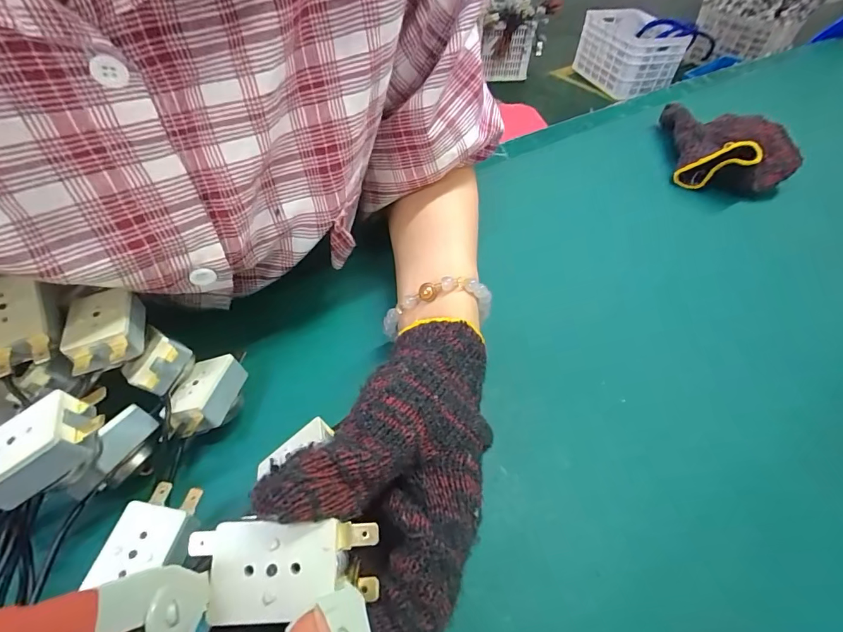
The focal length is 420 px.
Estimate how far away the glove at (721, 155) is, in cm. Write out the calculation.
Endpoints: (663, 131), (800, 153)
Real size ≈ 13.9 cm
Size in the image = √((800 - 663)² + (153 - 131)²) = 139 px
Distance from the camera = focal length · real size / size in the image = 420 · 13.9 / 139 = 42.0 cm
